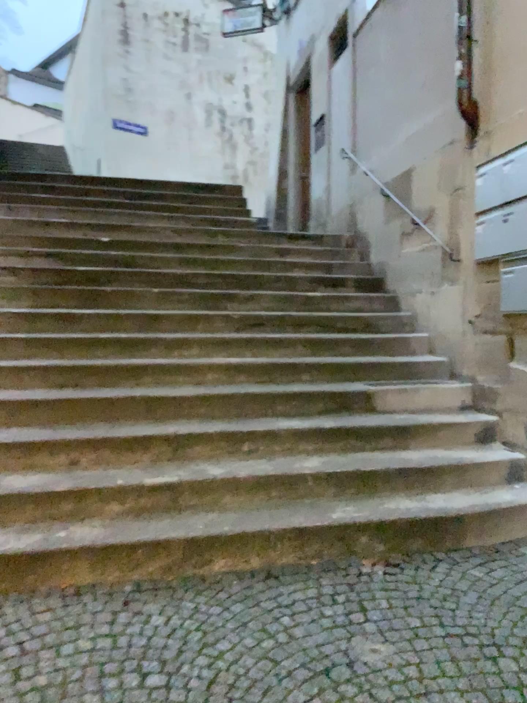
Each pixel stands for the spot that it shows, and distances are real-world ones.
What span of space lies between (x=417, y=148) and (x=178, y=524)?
353 cm

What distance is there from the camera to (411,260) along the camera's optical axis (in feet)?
15.3

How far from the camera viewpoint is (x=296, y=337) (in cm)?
427

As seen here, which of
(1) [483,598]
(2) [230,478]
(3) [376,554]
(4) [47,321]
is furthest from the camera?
(4) [47,321]

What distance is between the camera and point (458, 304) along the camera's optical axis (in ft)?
12.9

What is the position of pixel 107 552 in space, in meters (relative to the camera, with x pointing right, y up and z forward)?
(-0.67, -0.90, 2.56)

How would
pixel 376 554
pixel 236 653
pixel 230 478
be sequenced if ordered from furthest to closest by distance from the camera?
1. pixel 230 478
2. pixel 376 554
3. pixel 236 653

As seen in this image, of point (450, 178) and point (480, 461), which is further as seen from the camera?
point (450, 178)

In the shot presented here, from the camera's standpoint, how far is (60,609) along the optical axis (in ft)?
7.24

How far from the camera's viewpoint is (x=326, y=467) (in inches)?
120

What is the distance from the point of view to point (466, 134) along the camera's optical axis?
4.12 metres

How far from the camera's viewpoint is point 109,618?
2.17 m

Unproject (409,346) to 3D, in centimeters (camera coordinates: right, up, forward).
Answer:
(109, -2, 437)

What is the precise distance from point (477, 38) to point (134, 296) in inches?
115

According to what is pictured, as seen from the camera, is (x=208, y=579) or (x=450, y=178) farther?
(x=450, y=178)

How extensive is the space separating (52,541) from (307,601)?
3.60 feet

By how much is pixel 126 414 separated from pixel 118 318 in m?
1.12

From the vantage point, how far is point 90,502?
272 centimetres

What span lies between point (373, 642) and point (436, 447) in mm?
1501

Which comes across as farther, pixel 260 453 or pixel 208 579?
pixel 260 453

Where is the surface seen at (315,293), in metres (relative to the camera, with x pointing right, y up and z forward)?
(0.44, 0.41, 4.89)

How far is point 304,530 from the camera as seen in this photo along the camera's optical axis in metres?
2.76

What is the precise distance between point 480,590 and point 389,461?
2.78 feet
